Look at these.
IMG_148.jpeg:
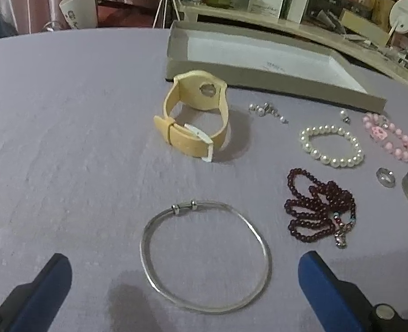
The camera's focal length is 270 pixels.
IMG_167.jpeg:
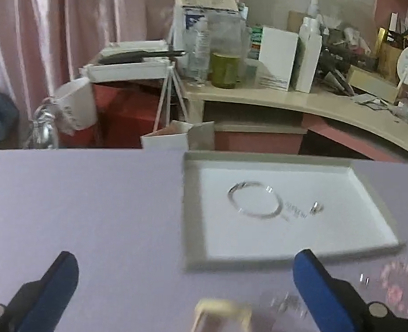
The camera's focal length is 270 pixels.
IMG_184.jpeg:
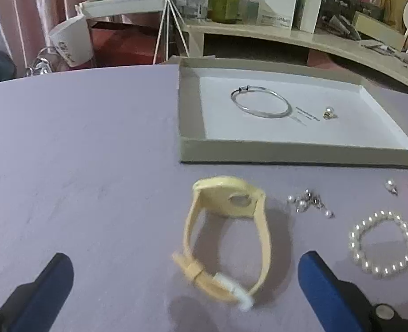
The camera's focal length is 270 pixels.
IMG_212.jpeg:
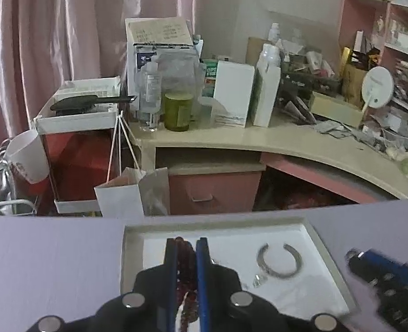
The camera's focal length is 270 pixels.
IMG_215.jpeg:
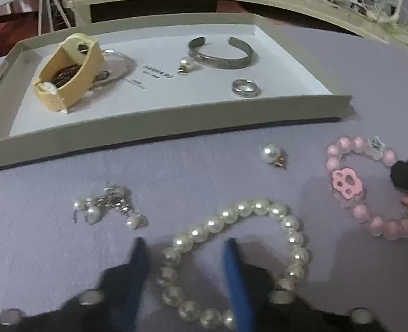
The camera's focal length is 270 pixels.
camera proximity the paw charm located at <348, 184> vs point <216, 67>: paw charm located at <348, 184>
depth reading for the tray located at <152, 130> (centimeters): 16.7
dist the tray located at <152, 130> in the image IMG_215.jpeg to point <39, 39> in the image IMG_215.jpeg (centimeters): 21.9
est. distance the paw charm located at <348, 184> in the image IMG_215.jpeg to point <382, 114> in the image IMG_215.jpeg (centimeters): 13.6
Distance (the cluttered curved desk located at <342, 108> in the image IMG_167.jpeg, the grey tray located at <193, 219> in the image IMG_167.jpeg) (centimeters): 68.1
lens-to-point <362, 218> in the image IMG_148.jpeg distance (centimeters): 18.2
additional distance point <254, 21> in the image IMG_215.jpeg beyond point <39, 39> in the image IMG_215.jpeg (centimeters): 6.2
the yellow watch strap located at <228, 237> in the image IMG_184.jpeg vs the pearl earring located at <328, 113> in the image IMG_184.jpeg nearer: yellow watch strap
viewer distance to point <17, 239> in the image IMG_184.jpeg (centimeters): 16.4
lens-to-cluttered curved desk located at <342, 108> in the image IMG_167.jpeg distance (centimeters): 77.1
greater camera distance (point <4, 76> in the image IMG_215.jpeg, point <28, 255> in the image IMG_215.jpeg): point <4, 76> in the image IMG_215.jpeg
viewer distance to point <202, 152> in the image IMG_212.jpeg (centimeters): 84.1
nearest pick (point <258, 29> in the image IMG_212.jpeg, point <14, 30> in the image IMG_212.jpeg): point <14, 30> in the image IMG_212.jpeg
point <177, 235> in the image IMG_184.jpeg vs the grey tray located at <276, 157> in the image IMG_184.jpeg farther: grey tray located at <276, 157> in the image IMG_184.jpeg
